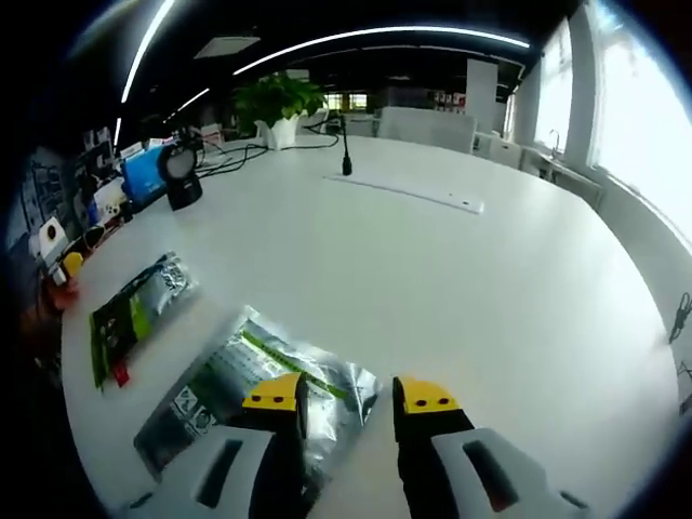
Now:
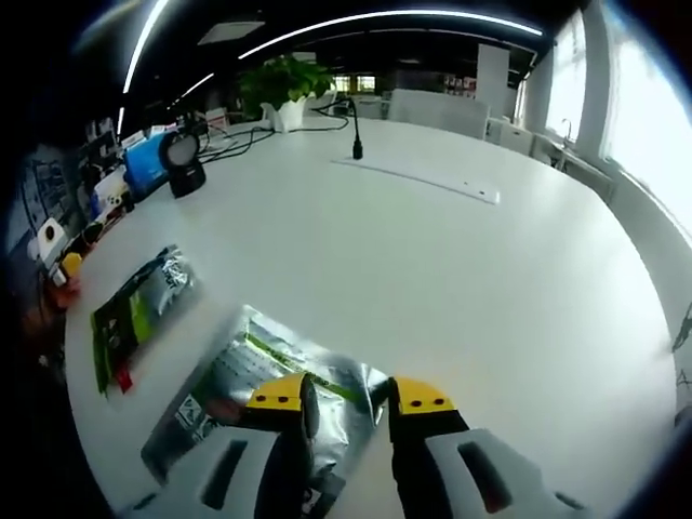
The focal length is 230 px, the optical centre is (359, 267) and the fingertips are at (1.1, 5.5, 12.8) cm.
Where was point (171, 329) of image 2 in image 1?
[169, 329]
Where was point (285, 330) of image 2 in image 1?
[281, 329]
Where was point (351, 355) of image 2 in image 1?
[343, 354]
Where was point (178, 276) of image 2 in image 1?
[177, 279]
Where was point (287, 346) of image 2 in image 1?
[282, 344]
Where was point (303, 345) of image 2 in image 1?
[297, 344]
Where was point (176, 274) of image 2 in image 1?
[175, 277]
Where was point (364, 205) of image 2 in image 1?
[354, 217]
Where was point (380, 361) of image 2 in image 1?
[370, 360]
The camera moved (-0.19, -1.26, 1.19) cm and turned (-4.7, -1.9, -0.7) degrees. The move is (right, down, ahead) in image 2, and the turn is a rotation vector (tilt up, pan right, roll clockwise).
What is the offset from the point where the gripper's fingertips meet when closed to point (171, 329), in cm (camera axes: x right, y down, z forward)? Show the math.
In image 1: (169, 329)
Lens distortion: large, but it mostly cancels out here
Without the rotation = (169, 329) rotated by (4.7, 1.9, 0.7) degrees = (184, 306)
Disparity in y = 306 − 329 = -23 px
Pixels from centre = 306 − 267 = 39 px
Depth = (focal length × move down − pixels from centre × move ahead) ÷ disparity = (230 × (-1.26) − 39 × 1.19) ÷ (-23) = (-289.8 − 46.41) ÷ (-23) = -336.21 ÷ (-23) = 14.6 cm
Right of the camera ≈ -16.6 cm
Down from the camera ≈ 5.5 cm
Offset = (right, down, depth) − fingertips = (-16.6, 5.5, 14.6) − (1.1, 5.5, 12.8) = (-17.7, 0.0, 1.8) cm
Between the fingers? no
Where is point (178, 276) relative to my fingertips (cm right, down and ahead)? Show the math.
In image 1: (177, 279)
Lens distortion: large, but it mostly cancels out here
Without the rotation = (177, 279) rotated by (4.7, 1.9, 0.7) degrees = (189, 258)
Disparity in y = 258 − 276 = -18 px
Pixels from centre = 258 − 267 = -9 px
Depth = (focal length × move down − pixels from centre × move ahead) ÷ disparity = (230 × (-1.26) − (-9) × 1.19) ÷ (-18) = (-289.8 − (-10.71)) ÷ (-18) = -279.09 ÷ (-18) = 15.5 cm
Right of the camera ≈ -15.8 cm
Down from the camera ≈ 0.8 cm
Offset = (right, down, depth) − fingertips = (-15.8, 0.8, 15.5) − (1.1, 5.5, 12.8) = (-16.9, -4.7, 2.7) cm
Between the fingers? no
